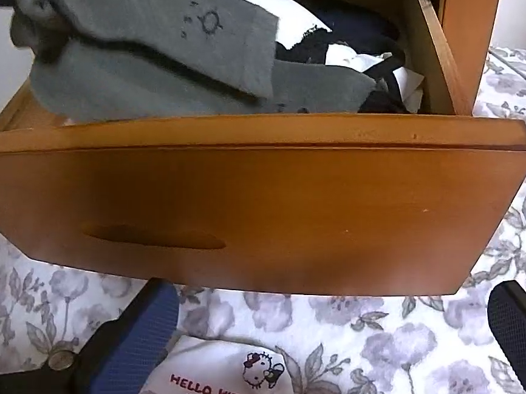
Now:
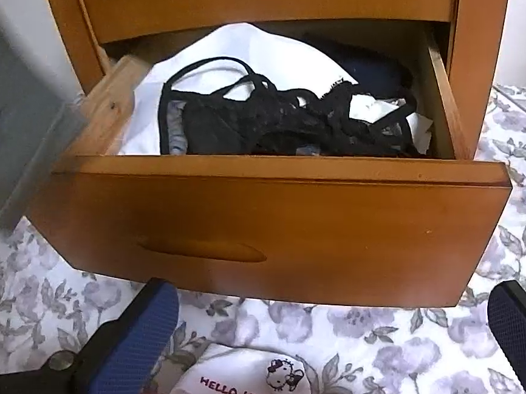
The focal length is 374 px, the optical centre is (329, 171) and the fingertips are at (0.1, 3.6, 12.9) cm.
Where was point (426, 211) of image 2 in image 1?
[424, 179]
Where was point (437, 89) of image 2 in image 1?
[428, 39]
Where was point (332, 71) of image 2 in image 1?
[304, 19]
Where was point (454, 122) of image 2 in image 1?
[451, 75]
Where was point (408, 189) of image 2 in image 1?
[401, 153]
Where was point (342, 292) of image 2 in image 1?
[326, 278]
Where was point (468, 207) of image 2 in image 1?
[477, 175]
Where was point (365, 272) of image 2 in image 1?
[353, 252]
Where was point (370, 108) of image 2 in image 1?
[349, 61]
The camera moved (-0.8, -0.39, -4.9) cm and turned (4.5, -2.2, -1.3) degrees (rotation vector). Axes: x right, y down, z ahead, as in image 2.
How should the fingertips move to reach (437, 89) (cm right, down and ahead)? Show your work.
Match in image 1: (428, 39)
Lens distortion: too large to triangulate
Depth ~ 31.1 cm
Right of the camera ~ 9.4 cm
Down from the camera ~ -7.2 cm
From the fingertips = (right, down, depth) - fingertips = (9.4, -7.2, 31.1) - (0.1, 3.6, 12.9) = (9.3, -10.8, 18.2) cm
Between the fingers? no
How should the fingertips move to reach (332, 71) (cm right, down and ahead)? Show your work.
Match in image 1: (304, 19)
Lens distortion: too large to triangulate
Depth ~ 31.1 cm
Right of the camera ~ 0.3 cm
Down from the camera ~ -8.6 cm
From the fingertips = (right, down, depth) - fingertips = (0.3, -8.6, 31.1) - (0.1, 3.6, 12.9) = (0.2, -12.2, 18.2) cm
Between the fingers? no
